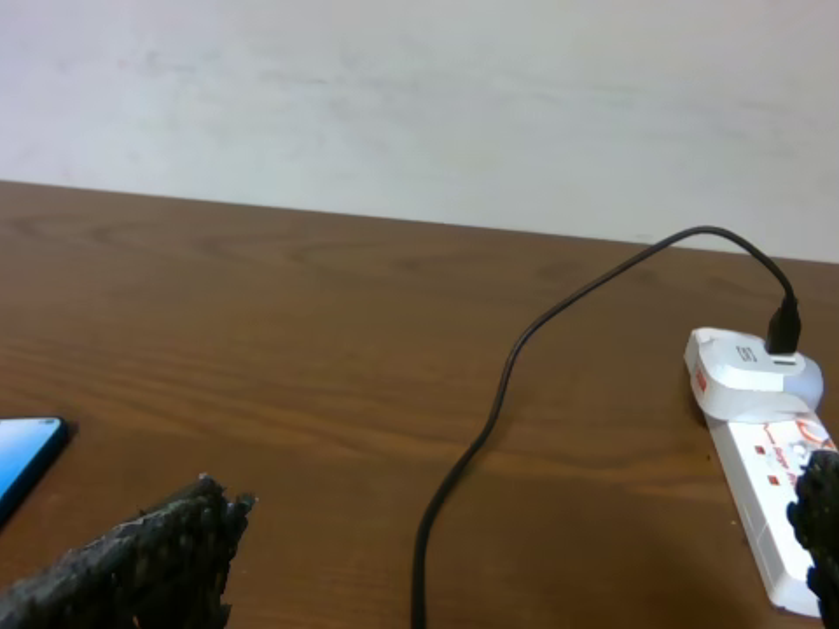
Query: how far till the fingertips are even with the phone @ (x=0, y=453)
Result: 16.7 centimeters.
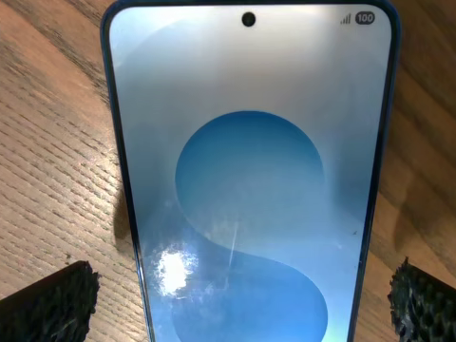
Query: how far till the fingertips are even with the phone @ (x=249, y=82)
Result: 1.3 centimeters.
